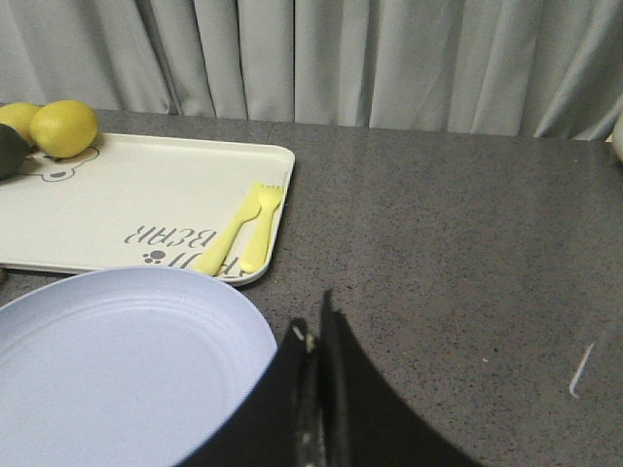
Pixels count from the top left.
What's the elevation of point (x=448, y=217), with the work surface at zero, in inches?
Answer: approximately 0.0 in
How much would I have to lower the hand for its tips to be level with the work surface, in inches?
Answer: approximately 7.6 in
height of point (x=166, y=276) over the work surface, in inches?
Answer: approximately 1.0 in
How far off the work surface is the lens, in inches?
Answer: approximately 11.3 in
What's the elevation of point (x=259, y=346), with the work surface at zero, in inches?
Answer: approximately 0.8 in
